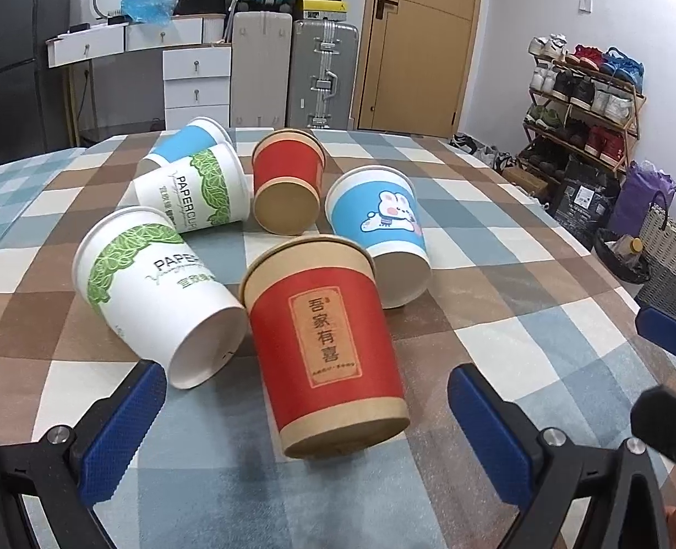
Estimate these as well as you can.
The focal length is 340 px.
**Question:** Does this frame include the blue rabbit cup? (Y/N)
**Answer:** Y

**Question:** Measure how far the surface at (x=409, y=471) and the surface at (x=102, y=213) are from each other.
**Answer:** 356mm

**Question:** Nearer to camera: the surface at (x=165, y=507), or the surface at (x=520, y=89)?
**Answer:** The surface at (x=165, y=507)

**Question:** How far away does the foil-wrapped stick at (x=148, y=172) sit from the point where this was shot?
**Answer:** No foil-wrapped stick in view

